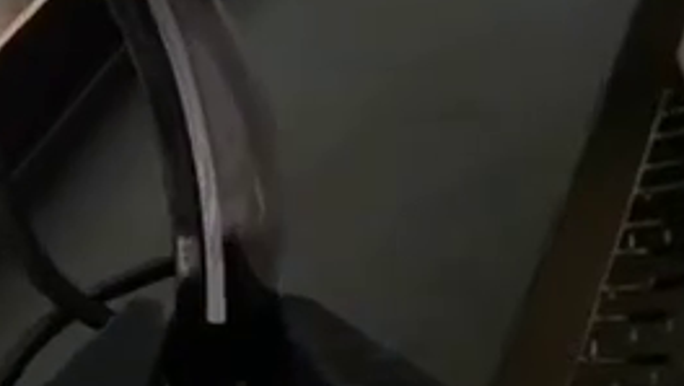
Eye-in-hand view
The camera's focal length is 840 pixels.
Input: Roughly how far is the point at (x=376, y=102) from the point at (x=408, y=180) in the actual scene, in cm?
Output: 3.8 cm
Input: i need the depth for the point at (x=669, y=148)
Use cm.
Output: 45.3 cm
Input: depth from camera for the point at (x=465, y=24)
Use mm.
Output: 248 mm
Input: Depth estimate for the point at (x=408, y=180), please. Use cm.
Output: 20.7 cm
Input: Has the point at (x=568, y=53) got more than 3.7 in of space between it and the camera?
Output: yes
